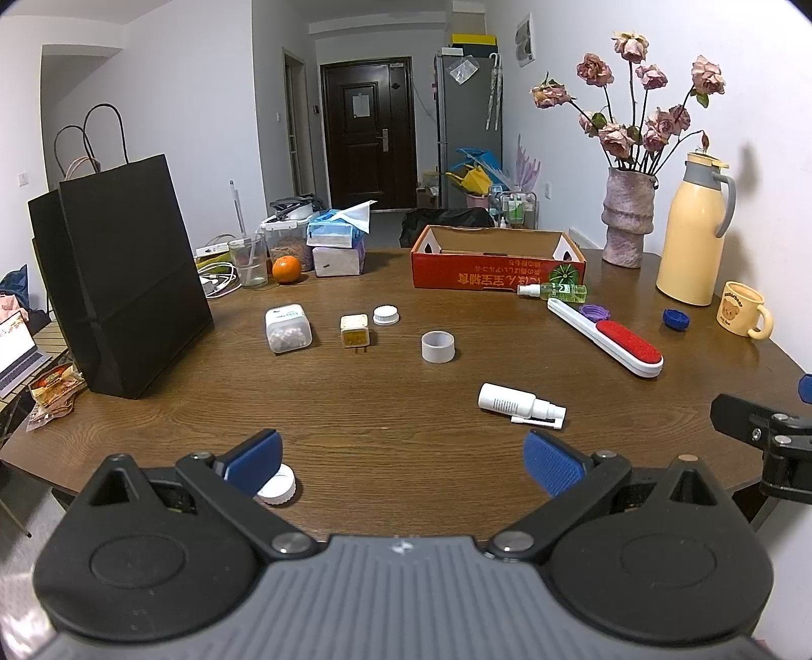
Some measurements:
Q1. Taking min over x of the image's centre point and the black paper bag at (x=127, y=264), which would be picked, the object or the centre?
A1. The object.

Q2. Turn the picture a quarter turn counterclockwise: would the red-and-white lint brush at (x=607, y=336) be below or above the yellowed plug adapter at (x=354, y=330)?
A2. Above.

